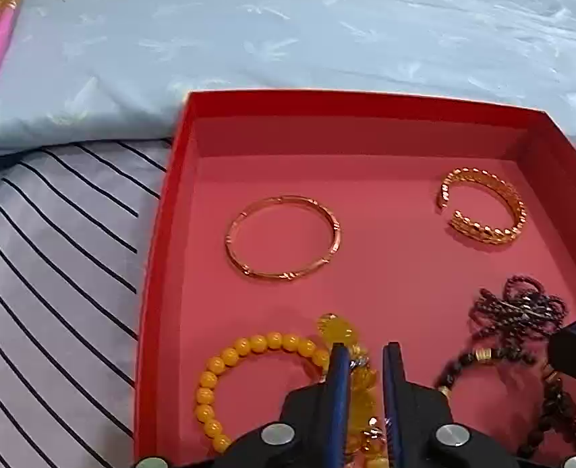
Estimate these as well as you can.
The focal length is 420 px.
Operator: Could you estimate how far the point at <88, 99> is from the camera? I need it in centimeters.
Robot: 24.3
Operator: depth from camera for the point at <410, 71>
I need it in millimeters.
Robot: 287
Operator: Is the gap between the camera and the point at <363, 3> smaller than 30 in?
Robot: Yes
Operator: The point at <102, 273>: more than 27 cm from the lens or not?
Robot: No
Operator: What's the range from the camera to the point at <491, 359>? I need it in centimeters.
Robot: 17.2
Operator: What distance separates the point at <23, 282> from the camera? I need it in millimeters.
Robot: 197
